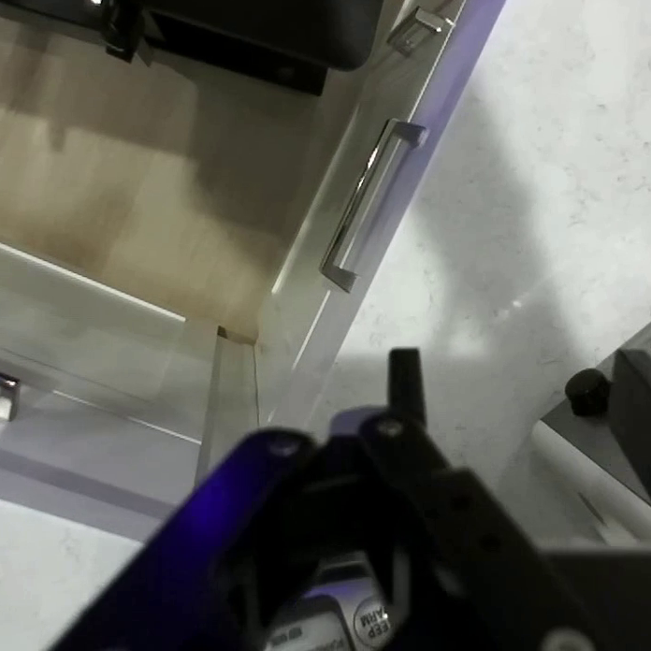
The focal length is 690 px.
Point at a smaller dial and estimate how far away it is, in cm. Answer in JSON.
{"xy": [587, 391], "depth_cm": 39.9}
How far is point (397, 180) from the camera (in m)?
0.534
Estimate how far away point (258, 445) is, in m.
0.116
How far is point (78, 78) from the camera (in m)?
1.222
